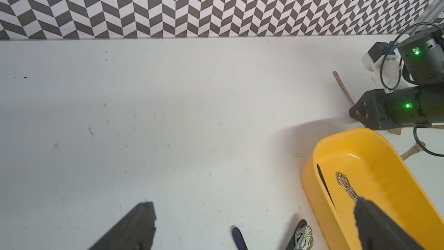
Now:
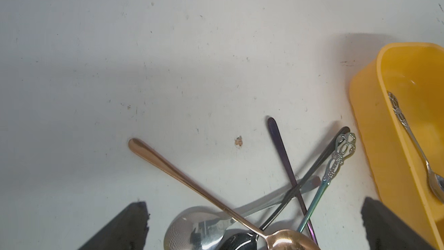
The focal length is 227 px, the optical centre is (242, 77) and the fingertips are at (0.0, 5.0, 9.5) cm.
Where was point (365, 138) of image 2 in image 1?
[322, 225]
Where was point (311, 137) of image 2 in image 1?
[274, 237]
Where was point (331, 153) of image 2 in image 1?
out of view
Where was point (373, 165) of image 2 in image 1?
out of view
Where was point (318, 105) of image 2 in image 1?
[277, 202]
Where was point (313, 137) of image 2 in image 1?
[276, 236]
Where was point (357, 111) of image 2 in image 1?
[311, 200]
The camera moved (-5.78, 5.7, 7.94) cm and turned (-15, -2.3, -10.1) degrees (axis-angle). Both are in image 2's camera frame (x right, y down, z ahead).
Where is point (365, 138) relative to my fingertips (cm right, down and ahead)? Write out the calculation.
Match in image 1: (322, 225)
Lens distortion: small
Without the rotation = (322, 225) rotated by (15, 2.3, 10.1) degrees = (302, 163)
Shift in x = 302 - 365 = -63 px
Pixels from centre = 302 - 242 = 60 px
Depth = (focal length * move right - pixels from centre * move ahead) / shift = (227 * (-5.78) - 60 * 7.94) / (-63) = (-1312.06 - 476.4) / (-63) = -1788.46 / (-63) = 28.4 cm
Right of the camera ~ 15.3 cm
Down from the camera ~ 7.0 cm
From the fingertips = (right, down, depth) - fingertips = (15.3, 7.0, 28.4) - (0.0, 5.0, 9.5) = (15.3, 2.0, 18.9) cm
Between the fingers? no
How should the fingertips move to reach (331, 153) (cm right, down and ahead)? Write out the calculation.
Match in image 1: out of view, so can't triangulate
Depth by eye ~ 27.4 cm
Right of the camera ~ 10.6 cm
Down from the camera ~ 8.4 cm
From the fingertips = (right, down, depth) - fingertips = (10.6, 8.4, 27.4) - (0.0, 5.0, 9.5) = (10.6, 3.4, 17.9) cm
Between the fingers? no
